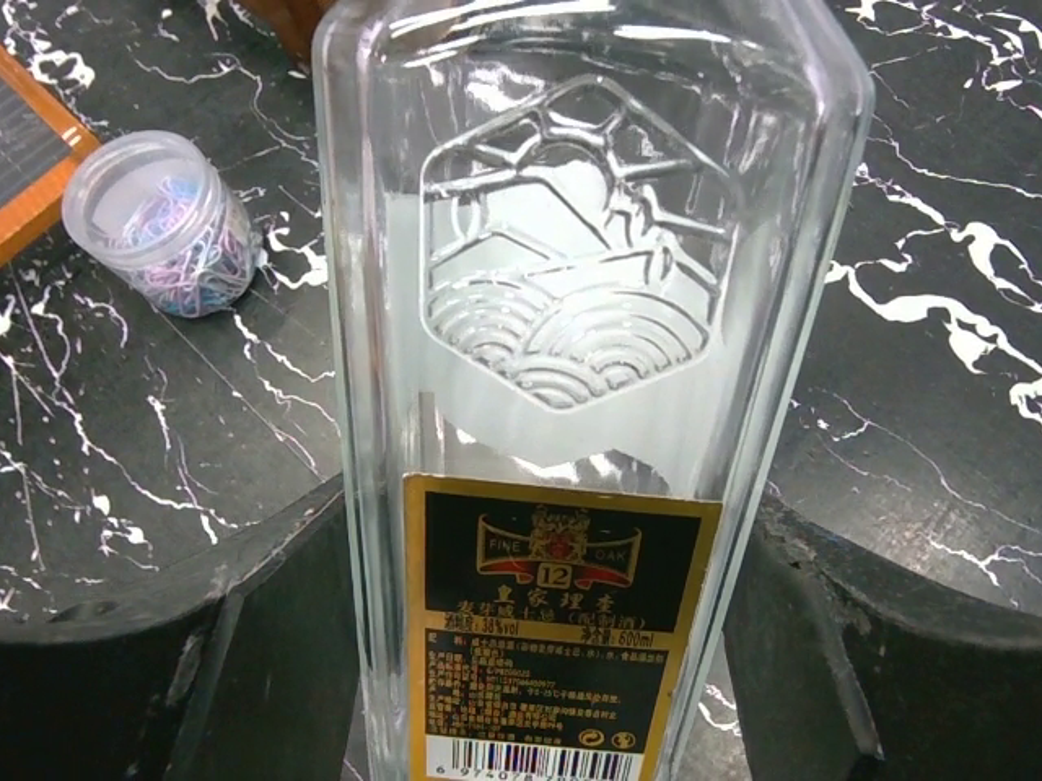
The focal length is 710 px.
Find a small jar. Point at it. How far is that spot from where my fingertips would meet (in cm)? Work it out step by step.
Where the fingertips would meet: at (542, 481), depth: about 14.9 cm
Small jar: at (157, 218), depth: about 27.1 cm
Ahead = object depth - fingertip depth = 27.1 - 14.9 = 12.2 cm
Right of the fingertips: about -15.1 cm
Down from the fingertips: about -8.7 cm
Straight-line distance = sqrt(ahead^2 + right^2 + down^2) = sqrt(12.2^2 + (-15.1)^2 + (-8.7)^2) = 21.3 cm
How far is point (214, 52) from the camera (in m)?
0.370
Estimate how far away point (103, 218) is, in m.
0.270
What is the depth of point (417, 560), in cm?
8.9
